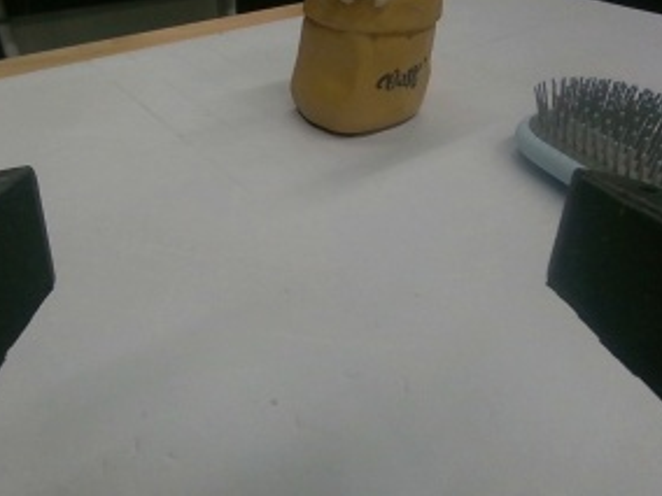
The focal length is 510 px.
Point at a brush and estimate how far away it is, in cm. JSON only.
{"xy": [644, 143], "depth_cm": 24.0}
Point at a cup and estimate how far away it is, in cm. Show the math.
Position in the image: (364, 54)
Endpoints: (302, 25), (430, 49)
Size in pixels = sqrt((430 - 302)^2 + (49 - 25)^2) = 130 px
Physical size ≈ 7.4 cm
Depth = focal length * physical size / size in pixels = 510 * 7.4 / 130 = 29.0 cm
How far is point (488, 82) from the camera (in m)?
0.370
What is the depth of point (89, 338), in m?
0.177
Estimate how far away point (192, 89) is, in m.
0.353
